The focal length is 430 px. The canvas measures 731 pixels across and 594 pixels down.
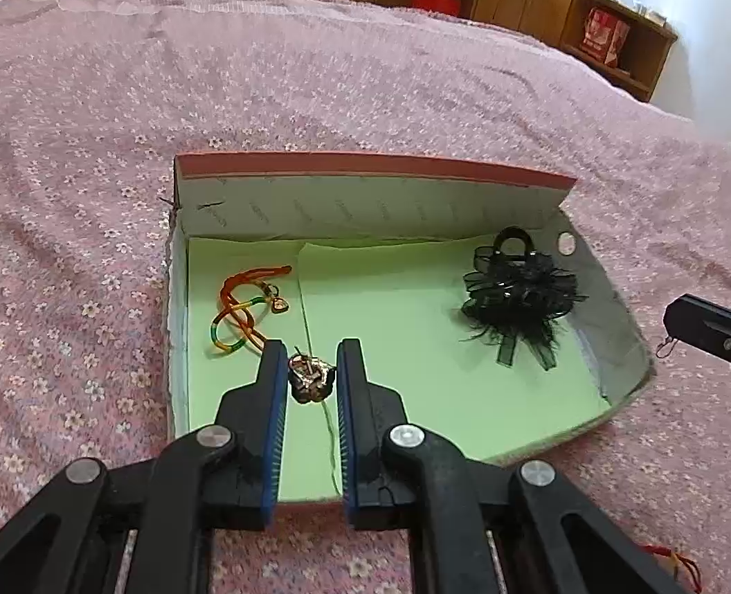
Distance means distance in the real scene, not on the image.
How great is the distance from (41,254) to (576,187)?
51.6 cm

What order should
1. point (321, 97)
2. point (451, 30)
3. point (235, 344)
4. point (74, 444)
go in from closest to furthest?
point (74, 444) → point (235, 344) → point (321, 97) → point (451, 30)

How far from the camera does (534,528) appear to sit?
6.1 centimetres

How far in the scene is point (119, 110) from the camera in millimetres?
350

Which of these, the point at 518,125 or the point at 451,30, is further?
the point at 451,30

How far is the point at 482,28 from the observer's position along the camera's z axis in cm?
116.1

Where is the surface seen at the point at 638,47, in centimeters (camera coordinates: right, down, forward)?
(154.0, -125.7, 164.9)

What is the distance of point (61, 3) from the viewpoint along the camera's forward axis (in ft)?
2.07

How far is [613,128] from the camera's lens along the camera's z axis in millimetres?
532

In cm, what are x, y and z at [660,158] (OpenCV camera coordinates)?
(45.6, -18.9, 50.5)

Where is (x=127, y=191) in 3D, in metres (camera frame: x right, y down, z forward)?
(-0.188, -0.082, 0.293)

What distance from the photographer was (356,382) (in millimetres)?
101

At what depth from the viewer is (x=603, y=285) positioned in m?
0.28

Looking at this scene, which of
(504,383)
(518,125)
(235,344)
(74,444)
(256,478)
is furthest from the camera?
(518,125)

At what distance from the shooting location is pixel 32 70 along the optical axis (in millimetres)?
356

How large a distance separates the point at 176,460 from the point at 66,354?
0.582ft

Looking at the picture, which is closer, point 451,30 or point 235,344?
point 235,344

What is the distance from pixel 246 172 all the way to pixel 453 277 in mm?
161

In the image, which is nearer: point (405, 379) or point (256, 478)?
point (256, 478)

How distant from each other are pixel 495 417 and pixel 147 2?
3.899 ft

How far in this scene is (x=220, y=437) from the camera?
78 mm

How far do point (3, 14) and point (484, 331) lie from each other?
993mm

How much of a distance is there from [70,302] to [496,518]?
9.64 inches
